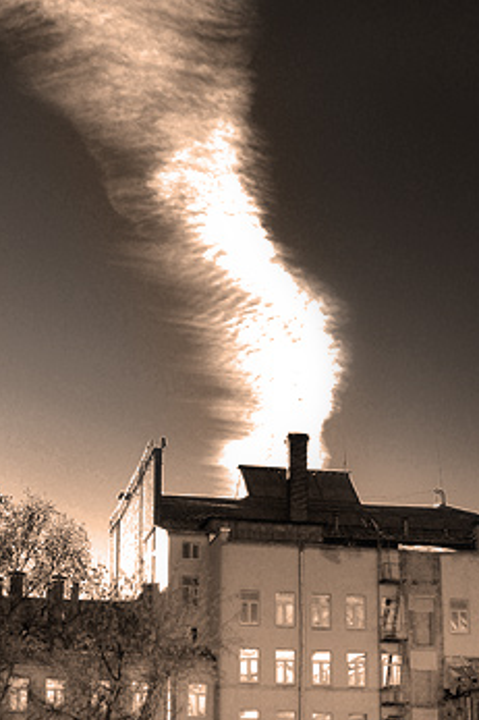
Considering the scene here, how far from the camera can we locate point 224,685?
207 feet

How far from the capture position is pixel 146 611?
2156 inches

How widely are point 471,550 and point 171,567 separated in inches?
724

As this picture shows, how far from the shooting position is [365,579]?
6649cm

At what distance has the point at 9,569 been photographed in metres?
51.0

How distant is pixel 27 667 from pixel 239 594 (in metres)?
11.1

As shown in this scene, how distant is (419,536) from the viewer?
7858cm

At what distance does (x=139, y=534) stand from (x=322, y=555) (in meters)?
13.5

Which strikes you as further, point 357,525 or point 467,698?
point 357,525

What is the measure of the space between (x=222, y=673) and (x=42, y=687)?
8.87 m

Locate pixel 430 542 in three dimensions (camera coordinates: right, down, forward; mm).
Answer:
(11361, 10926, 78276)

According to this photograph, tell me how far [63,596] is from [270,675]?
12.7 m

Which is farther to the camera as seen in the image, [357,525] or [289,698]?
[357,525]

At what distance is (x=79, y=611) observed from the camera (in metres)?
54.0

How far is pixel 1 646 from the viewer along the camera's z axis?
50.1 metres

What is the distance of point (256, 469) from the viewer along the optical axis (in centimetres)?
7429

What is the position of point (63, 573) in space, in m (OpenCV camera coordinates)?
(-7.08, 8.61, 52.06)

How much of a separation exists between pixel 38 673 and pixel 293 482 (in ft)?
61.3

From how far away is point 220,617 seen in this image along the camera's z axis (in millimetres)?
64286

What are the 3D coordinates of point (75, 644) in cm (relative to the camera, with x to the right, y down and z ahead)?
(-689, 1198, 5435)
